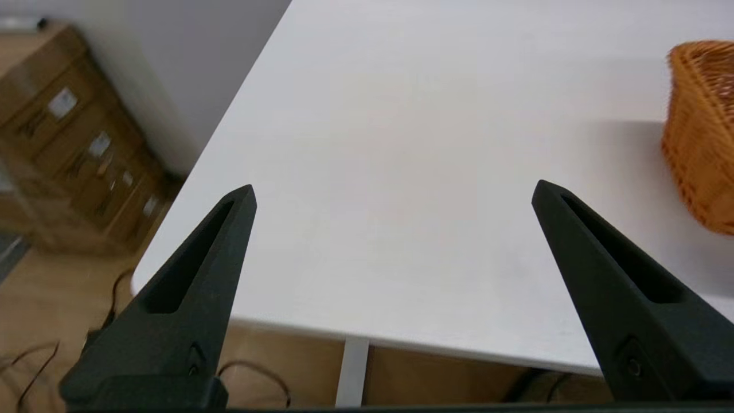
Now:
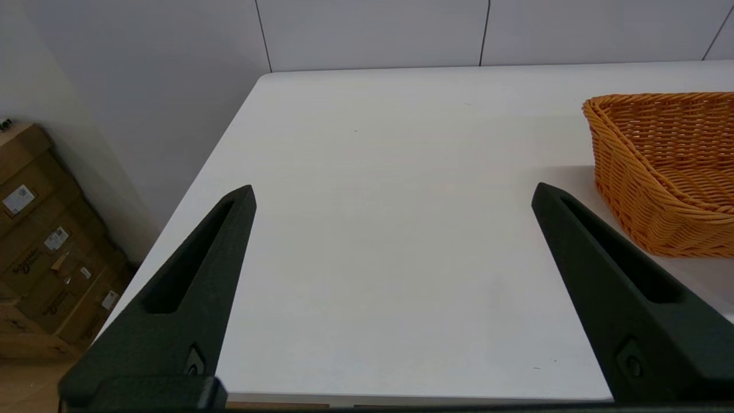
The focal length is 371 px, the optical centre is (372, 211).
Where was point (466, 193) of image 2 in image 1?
[514, 142]
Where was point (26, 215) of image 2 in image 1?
[70, 120]
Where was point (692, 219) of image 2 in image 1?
out of view
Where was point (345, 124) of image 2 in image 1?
[390, 50]
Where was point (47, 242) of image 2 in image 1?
[91, 147]
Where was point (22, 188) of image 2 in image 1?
[64, 92]
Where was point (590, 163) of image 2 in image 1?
[661, 119]
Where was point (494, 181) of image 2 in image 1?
[546, 131]
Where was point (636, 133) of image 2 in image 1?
[726, 89]
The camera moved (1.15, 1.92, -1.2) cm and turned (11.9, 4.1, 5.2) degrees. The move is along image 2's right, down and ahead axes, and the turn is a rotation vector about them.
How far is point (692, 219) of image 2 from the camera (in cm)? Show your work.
In image 1: out of view, so can't triangulate
Depth ≈ 29.0 cm
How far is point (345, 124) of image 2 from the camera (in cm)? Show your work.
In image 1: (390, 50)
Lens distortion: small
With the camera's turn undone = (390, 50) rotated by (-11.9, -4.1, -5.2) degrees = (353, 135)
Parallax in y = 135 − 124 = 11 px
Pixels from centre = 135 − 211 = -76 px
Depth = (focal length × move down − pixels from centre × move ahead) / parallax = (371 × 1.92 − (-76) × (-1.2)) / 11 = (712.32 − 91.2) / 11 = 621.12 / 11 = 56.5 cm
